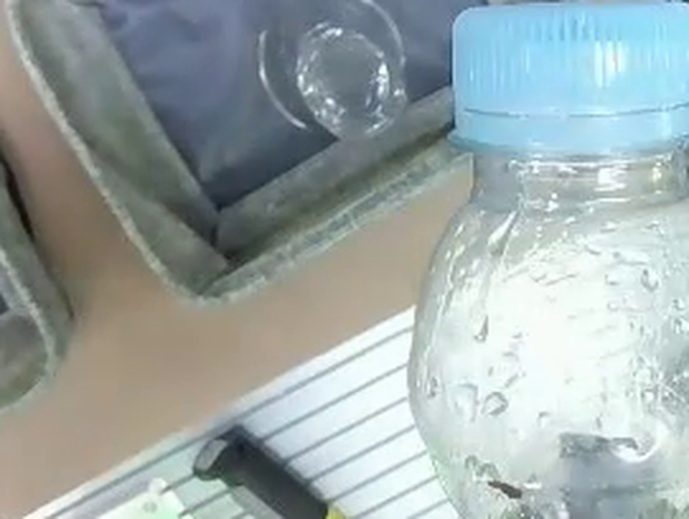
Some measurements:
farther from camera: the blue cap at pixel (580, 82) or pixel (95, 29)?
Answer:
Pixel (95, 29)
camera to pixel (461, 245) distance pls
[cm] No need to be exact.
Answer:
Approx. 11 centimetres
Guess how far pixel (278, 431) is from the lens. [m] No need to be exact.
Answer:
Approx. 0.81 metres
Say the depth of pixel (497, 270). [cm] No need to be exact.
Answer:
Approx. 10 centimetres
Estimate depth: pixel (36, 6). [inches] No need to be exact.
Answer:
Approx. 20 inches
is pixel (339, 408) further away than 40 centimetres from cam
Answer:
Yep
